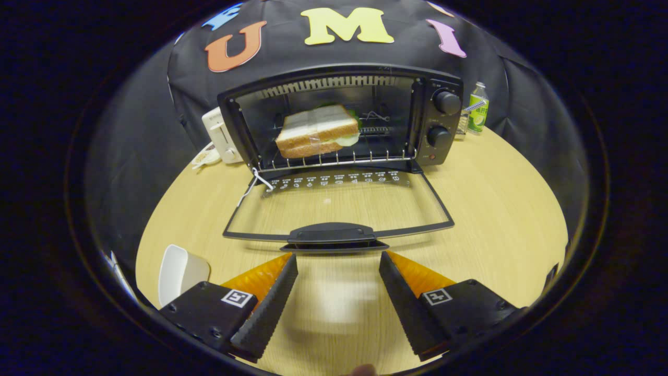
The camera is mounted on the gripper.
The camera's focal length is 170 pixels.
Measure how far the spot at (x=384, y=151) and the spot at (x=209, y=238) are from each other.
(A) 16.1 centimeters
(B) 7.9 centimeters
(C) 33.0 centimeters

(C)

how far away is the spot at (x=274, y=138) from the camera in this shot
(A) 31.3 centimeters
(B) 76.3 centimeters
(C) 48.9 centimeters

(A)

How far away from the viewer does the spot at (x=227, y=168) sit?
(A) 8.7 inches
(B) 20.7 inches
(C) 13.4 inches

(C)

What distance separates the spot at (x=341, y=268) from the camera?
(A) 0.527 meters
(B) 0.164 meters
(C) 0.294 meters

(B)

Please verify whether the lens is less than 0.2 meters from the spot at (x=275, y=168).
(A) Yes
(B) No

(B)

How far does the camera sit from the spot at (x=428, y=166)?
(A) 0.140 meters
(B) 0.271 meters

(B)

